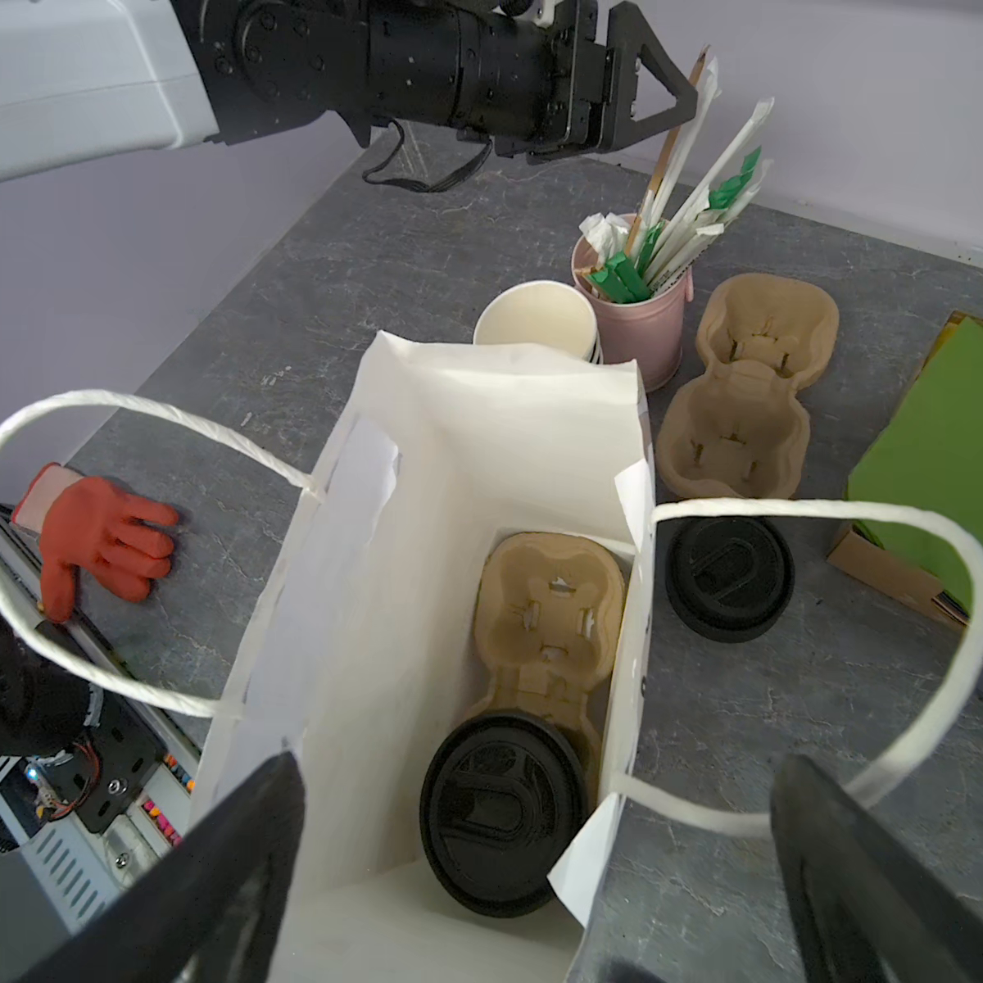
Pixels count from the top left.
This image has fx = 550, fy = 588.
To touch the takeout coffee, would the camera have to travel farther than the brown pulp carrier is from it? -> no
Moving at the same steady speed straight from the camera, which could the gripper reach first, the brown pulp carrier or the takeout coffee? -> the takeout coffee
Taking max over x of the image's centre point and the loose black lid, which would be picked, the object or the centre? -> the object
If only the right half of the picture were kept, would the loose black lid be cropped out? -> no
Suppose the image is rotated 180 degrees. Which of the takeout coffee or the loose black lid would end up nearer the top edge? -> the takeout coffee
